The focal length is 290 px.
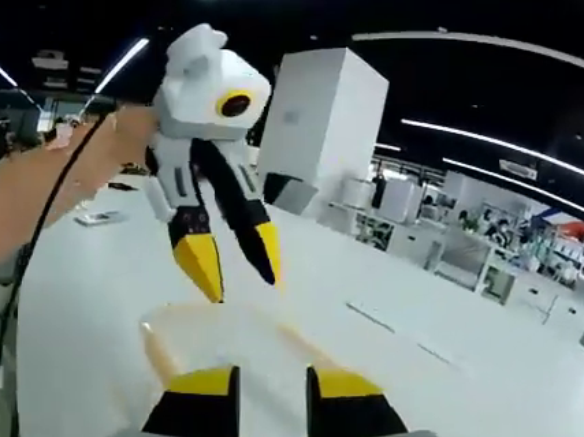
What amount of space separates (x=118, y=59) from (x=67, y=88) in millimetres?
1616

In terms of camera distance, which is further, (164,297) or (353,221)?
(353,221)

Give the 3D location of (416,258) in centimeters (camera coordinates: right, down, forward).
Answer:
(105.1, 32.2, 226.0)

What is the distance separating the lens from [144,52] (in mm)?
3636

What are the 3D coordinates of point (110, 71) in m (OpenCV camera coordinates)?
(-3.072, -2.644, 3.808)

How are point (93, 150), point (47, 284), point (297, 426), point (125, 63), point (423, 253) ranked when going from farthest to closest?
point (125, 63), point (423, 253), point (47, 284), point (297, 426), point (93, 150)

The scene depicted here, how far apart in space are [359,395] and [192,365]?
0.859 feet

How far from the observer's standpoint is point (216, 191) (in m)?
0.230

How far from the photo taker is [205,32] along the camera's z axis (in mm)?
169

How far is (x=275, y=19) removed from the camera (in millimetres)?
2826

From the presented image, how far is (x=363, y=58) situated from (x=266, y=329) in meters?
3.671

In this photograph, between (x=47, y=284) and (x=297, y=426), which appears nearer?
(x=297, y=426)

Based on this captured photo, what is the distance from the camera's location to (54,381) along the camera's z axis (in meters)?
0.173

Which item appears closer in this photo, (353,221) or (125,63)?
(353,221)

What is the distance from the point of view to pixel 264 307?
0.464 m

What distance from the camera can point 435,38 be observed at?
2235 millimetres

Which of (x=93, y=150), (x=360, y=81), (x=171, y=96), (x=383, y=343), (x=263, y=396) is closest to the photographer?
(x=171, y=96)

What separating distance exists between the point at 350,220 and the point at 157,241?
2.720 metres

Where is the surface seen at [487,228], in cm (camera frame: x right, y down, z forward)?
(392.3, 12.2, 483.3)

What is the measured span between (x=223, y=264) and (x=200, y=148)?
42.4 cm

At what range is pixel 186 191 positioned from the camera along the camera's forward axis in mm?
183

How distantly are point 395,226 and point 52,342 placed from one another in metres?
2.484

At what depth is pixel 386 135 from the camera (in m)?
5.130
